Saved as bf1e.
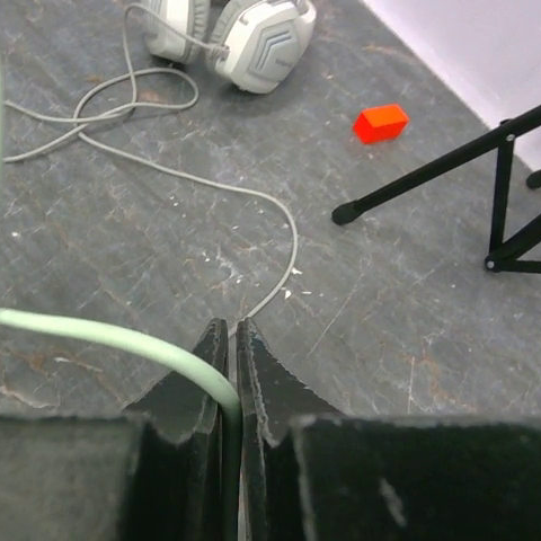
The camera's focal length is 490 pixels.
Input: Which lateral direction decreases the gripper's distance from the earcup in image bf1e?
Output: left
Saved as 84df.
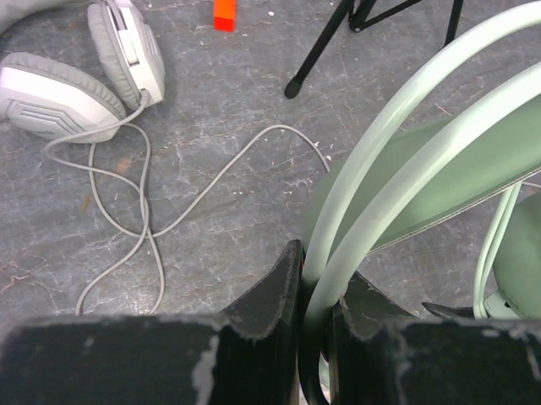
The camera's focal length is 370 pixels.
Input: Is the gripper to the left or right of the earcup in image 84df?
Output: right
